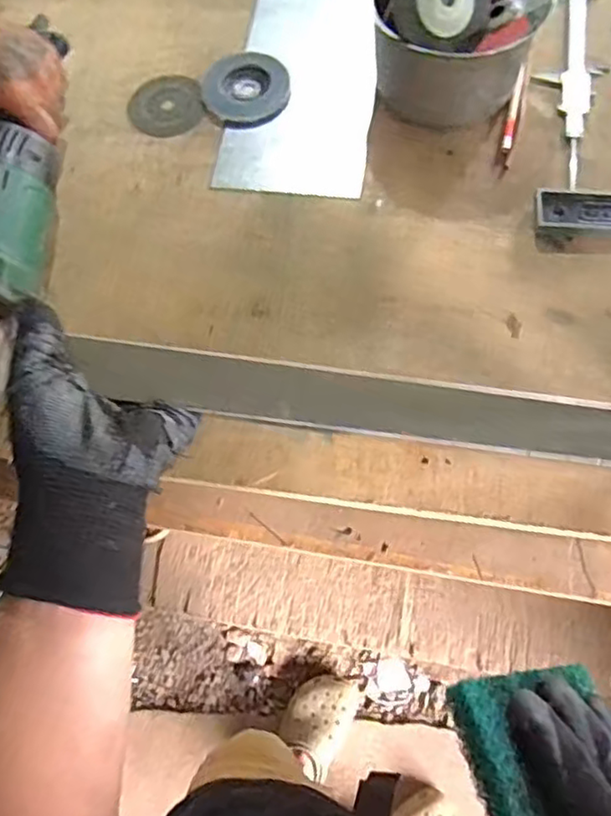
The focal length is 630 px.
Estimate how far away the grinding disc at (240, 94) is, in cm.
69.2
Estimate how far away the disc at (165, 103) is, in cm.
70.3
